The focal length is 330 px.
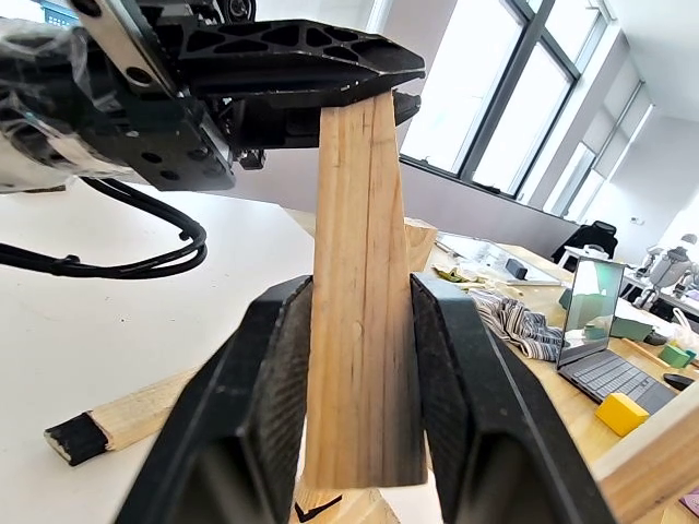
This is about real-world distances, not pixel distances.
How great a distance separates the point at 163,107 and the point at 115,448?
0.272 metres

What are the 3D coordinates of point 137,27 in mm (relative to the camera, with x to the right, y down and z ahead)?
(-55, -62, 83)

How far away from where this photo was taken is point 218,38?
106mm

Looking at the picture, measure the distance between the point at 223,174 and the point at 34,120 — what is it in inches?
2.38

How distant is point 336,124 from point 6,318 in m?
0.412

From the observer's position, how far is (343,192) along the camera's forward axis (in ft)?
0.368

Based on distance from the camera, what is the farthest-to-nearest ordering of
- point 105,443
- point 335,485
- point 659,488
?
1. point 105,443
2. point 659,488
3. point 335,485

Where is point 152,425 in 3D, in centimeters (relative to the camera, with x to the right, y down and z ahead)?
(-17.0, 12.7, 27.8)

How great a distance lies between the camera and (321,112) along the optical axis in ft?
0.404

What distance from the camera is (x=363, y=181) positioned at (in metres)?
0.114

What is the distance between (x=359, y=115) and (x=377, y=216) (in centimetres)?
4.2

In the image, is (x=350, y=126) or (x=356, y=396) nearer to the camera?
(x=356, y=396)

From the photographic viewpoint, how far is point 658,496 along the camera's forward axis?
0.115 m

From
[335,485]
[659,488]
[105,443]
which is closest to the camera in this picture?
[335,485]

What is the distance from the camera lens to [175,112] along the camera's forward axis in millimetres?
100

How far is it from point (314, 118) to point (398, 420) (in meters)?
0.110

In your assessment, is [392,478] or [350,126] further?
[350,126]

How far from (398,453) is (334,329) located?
0.116ft

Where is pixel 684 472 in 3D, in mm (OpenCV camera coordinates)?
(111, 68, 109)

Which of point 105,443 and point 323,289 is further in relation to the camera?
point 105,443

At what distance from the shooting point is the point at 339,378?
3.51 inches

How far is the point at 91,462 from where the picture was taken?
0.799 feet

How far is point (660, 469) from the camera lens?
0.375 ft
